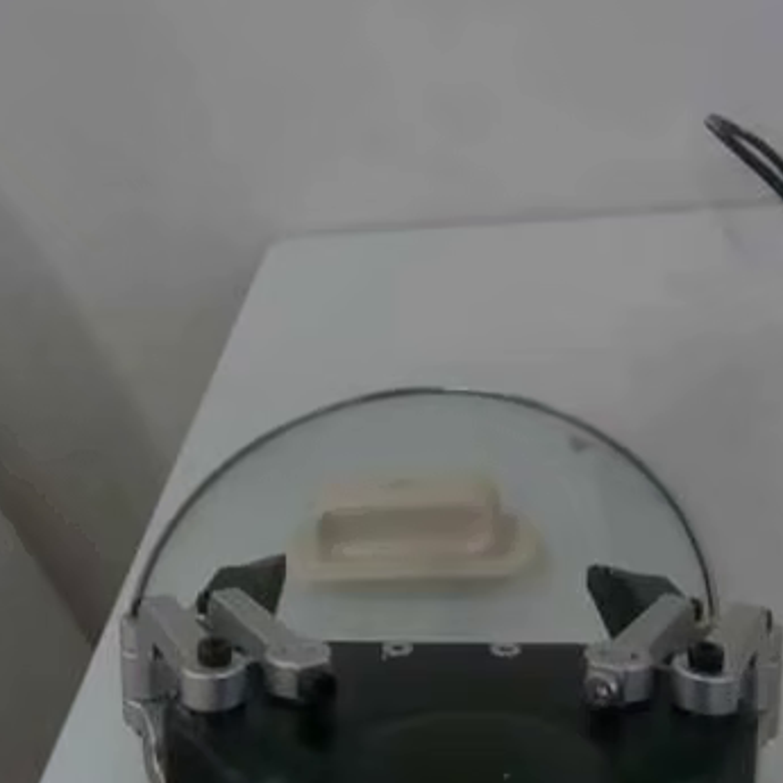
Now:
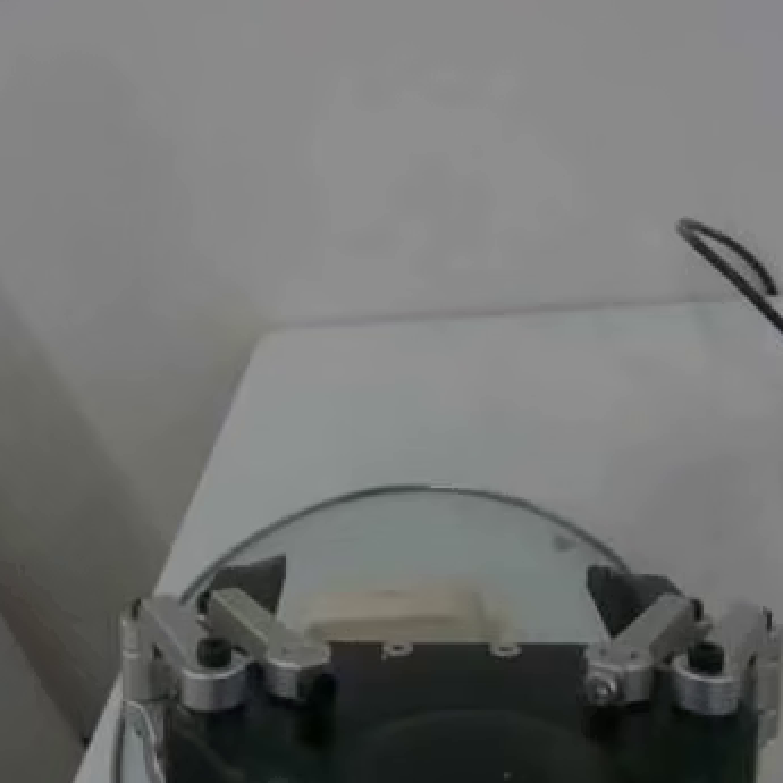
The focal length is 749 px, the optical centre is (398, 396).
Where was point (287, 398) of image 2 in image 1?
[296, 303]
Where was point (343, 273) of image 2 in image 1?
[354, 176]
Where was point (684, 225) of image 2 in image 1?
[714, 122]
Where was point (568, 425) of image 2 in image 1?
[586, 329]
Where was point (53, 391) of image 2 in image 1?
[57, 302]
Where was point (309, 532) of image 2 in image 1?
[319, 432]
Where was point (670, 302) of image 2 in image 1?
[692, 208]
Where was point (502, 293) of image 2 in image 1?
[518, 198]
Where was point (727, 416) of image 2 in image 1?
[750, 320]
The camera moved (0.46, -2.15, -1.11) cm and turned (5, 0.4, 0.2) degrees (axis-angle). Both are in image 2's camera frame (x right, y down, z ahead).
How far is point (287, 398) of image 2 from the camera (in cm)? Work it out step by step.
Match in image 1: (296, 303)
Lens distortion: small
Without the rotation = (296, 303) rotated by (-5, -0.4, -0.2) degrees = (291, 369)
Shift in y = 369 − 398 = -29 px
Pixels from centre = 369 − 396 = -27 px
Depth = (focal length × move down − pixels from centre × move ahead) ÷ shift = (749 × (-2.15) − (-27) × (-1.11)) ÷ (-29) = (-1610.35 − 29.97) ÷ (-29) = -1640.32 ÷ (-29) = 56.6 cm
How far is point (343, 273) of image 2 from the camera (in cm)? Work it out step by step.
Match in image 1: (354, 176)
Lens distortion: small
Without the rotation = (354, 176) rotated by (-5, -0.4, -0.2) degrees = (349, 245)
Shift in y = 245 − 273 = -28 px
Pixels from centre = 245 − 396 = -151 px
Depth = (focal length × move down − pixels from centre × move ahead) ÷ shift = (749 × (-2.15) − (-151) × (-1.11)) ÷ (-28) = (-1610.35 − 167.61) ÷ (-28) = -1777.96 ÷ (-28) = 63.5 cm
